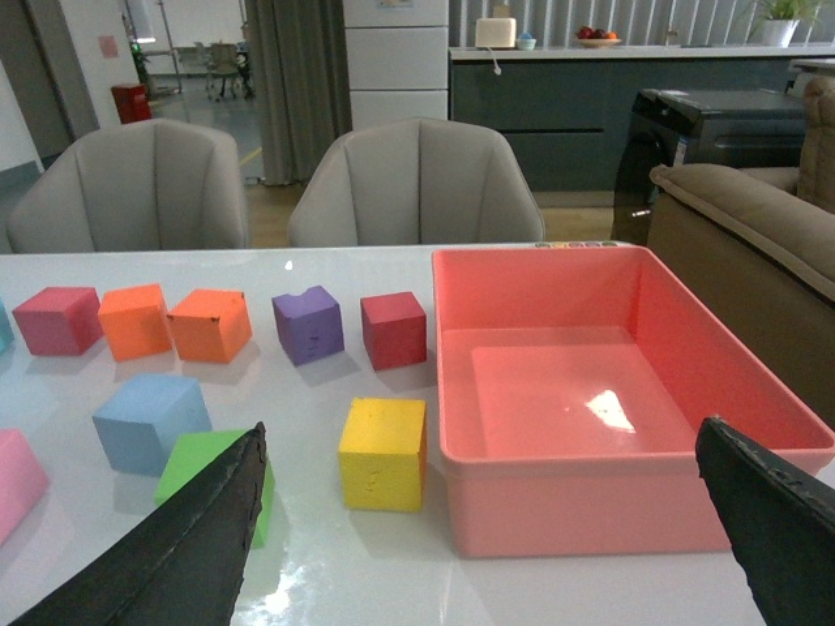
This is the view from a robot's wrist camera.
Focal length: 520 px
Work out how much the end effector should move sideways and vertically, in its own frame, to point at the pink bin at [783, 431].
right: 24.6 centimetres / down: 17.8 centimetres
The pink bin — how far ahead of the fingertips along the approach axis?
19.7 centimetres
